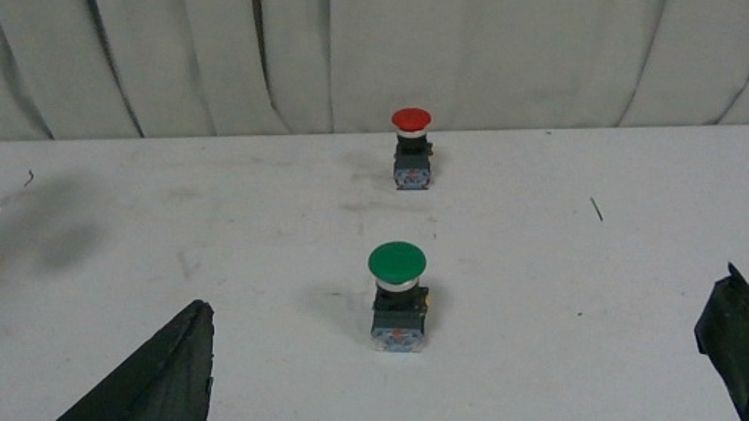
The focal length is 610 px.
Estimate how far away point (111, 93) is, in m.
0.671
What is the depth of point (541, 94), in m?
0.670
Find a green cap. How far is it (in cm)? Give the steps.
Pixel: (395, 262)
Opposite edges: (373, 274), (420, 251)
Size in pixels = √((420 - 373)² + (274 - 251)²) = 52 px
True size ≈ 3.4 cm
Depth = focal length · true size / size in pixels = 610 · 3.4 / 52 = 39.9 cm
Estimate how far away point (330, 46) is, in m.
0.628
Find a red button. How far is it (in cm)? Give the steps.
Pixel: (409, 120)
Opposite edges: (392, 120), (430, 120)
Size in pixels = 430 - 392 = 38 px
True size ≈ 3.6 cm
Depth = focal length · true size / size in pixels = 610 · 3.6 / 38 = 57.8 cm
